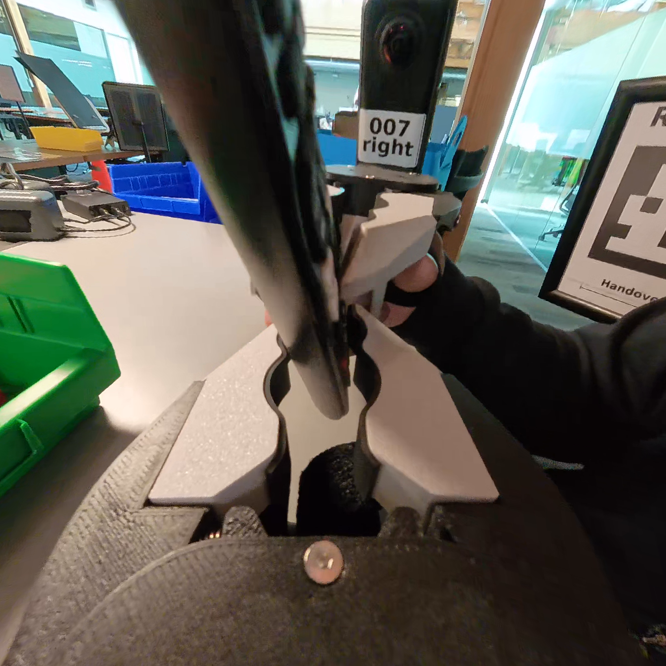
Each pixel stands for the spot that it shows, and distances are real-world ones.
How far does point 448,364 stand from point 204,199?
60.4cm

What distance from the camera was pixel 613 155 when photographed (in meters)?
0.471

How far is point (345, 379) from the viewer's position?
0.118 metres

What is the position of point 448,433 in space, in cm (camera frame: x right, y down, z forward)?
(2.8, 2.4, 7.6)

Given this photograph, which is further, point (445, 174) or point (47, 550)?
point (445, 174)

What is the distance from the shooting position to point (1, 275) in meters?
0.184

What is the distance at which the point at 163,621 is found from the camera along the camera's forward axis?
0.042 metres

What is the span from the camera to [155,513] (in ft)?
0.192

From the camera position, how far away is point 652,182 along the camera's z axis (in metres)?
0.443

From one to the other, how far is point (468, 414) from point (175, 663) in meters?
0.073

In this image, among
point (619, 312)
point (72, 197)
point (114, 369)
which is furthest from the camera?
point (72, 197)

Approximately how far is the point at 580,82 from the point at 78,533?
15.824 feet

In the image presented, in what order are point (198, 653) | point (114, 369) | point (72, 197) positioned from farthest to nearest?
1. point (72, 197)
2. point (114, 369)
3. point (198, 653)

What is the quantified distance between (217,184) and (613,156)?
0.627m

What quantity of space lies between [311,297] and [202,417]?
0.042 metres

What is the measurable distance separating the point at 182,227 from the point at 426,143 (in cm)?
50.1

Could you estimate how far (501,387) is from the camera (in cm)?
28.5

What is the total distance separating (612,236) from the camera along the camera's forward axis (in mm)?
492

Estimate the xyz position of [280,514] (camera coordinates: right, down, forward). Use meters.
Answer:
(-0.029, 0.102, 0.171)

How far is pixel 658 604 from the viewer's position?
0.483ft

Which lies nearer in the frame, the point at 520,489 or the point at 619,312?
the point at 520,489

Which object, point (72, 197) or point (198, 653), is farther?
point (72, 197)

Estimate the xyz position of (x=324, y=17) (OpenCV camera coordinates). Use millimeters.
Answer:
(-125, -4517, 4791)
